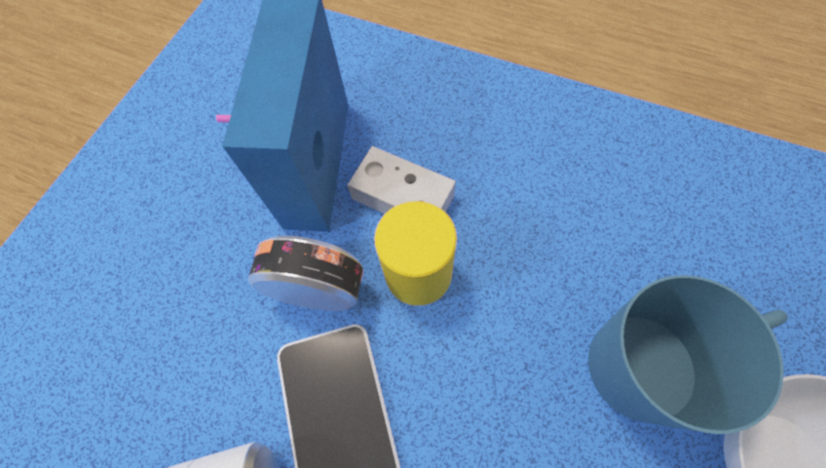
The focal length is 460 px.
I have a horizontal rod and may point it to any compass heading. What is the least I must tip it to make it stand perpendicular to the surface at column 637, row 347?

90 degrees

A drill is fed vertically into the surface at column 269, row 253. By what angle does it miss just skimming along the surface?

62 degrees

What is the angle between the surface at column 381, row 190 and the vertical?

90 degrees

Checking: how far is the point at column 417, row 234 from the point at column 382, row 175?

4.1 in

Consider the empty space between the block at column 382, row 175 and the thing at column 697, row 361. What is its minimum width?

6.2 in

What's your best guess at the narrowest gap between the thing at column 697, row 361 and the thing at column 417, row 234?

4.6 in

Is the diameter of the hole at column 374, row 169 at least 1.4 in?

No

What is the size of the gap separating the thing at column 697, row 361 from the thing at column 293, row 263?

7.3 in

